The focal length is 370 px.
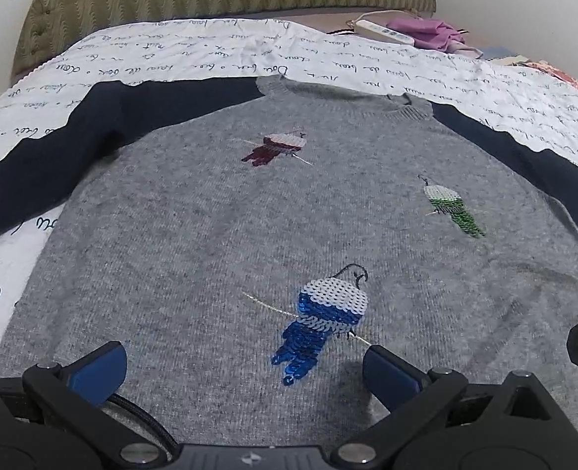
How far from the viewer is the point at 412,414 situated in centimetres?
7.3

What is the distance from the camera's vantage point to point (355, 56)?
558mm

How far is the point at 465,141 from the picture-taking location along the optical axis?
1.188 ft

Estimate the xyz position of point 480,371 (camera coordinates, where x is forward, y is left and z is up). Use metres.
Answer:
(0.162, -0.100, -0.067)

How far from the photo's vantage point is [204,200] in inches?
9.36

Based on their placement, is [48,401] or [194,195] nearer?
[48,401]

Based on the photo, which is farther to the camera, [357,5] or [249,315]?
[357,5]

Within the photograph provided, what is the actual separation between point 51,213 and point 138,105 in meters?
0.146

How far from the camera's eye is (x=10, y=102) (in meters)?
0.360

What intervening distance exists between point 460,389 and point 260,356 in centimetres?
10.0

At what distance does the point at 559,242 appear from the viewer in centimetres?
25.6

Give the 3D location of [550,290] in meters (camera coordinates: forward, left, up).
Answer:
(0.209, -0.185, -0.034)

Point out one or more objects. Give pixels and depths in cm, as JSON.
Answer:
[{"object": "sweater", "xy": [304, 244], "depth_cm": 22.0}, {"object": "bedspread", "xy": [175, 51], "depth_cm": 52.4}]

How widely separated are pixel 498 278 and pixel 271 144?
20.7 centimetres

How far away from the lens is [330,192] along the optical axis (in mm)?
262

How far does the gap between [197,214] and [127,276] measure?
64 mm

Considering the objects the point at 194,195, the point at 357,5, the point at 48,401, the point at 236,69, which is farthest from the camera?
the point at 357,5

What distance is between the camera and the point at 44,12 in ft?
1.974
